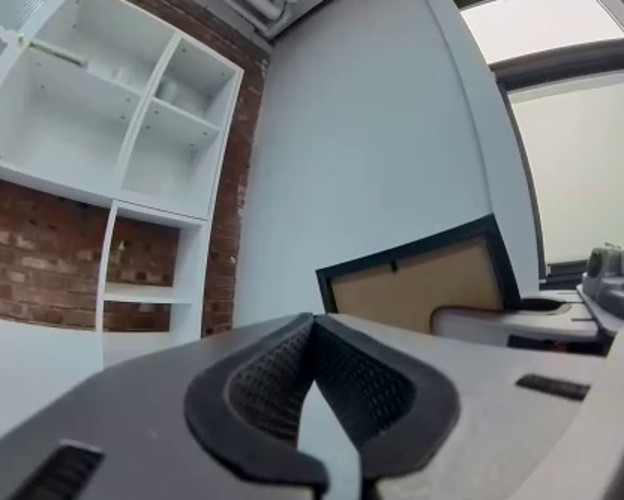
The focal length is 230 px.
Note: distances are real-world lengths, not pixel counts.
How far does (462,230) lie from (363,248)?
0.559m

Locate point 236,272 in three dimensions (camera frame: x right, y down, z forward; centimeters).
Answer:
(-37.2, 11.7, 110.0)

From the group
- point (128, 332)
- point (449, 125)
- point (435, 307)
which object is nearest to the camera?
point (435, 307)

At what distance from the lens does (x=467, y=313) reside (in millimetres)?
134

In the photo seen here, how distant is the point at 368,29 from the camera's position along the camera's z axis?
2.391 feet

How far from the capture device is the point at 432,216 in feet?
1.873

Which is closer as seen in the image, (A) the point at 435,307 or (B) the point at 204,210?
(A) the point at 435,307

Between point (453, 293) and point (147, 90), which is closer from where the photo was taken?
point (453, 293)

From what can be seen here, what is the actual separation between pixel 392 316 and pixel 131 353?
90.6 cm

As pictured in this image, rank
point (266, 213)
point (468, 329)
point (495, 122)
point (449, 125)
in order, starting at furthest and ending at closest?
point (266, 213) > point (449, 125) > point (495, 122) > point (468, 329)

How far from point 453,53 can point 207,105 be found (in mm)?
1000

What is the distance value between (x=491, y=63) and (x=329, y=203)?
0.920 metres

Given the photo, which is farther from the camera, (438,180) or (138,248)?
(138,248)

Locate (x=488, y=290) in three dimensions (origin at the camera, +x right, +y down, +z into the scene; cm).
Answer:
(11.9, 3.2, 13.3)

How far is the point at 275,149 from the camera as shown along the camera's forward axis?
1017 mm

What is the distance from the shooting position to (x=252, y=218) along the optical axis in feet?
3.485

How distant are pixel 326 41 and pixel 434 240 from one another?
51.85 inches

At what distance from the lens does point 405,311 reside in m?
0.172

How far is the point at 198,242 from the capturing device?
674 mm

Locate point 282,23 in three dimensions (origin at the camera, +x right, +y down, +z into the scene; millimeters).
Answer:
(-181, -1330, 929)

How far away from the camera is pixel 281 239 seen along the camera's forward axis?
927 millimetres

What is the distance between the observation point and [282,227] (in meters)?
0.926

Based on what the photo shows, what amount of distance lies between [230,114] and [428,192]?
729 mm
